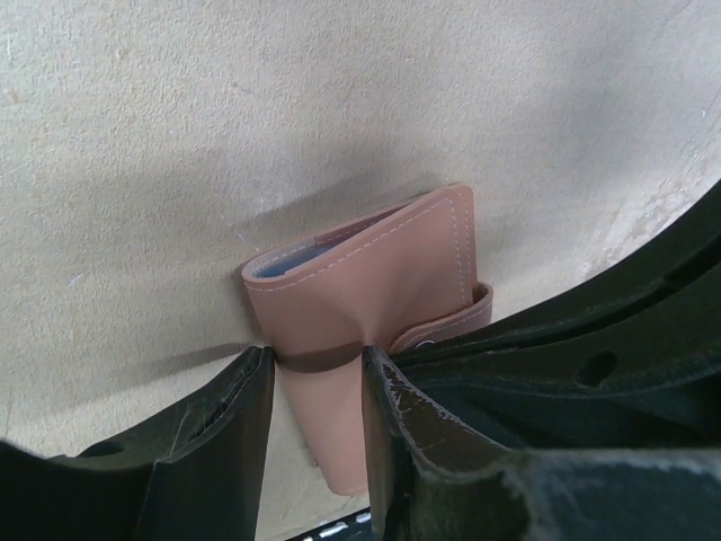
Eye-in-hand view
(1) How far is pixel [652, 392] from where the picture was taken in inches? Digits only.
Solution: 3.6
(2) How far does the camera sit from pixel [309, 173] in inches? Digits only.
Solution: 5.5
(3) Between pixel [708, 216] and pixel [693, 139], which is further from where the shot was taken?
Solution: pixel [693, 139]
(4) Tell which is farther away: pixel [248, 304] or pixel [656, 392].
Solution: pixel [248, 304]
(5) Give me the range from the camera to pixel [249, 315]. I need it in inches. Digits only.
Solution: 5.9
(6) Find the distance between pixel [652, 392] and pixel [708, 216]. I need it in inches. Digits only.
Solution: 1.5
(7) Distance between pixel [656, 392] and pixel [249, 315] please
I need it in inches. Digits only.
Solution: 4.3
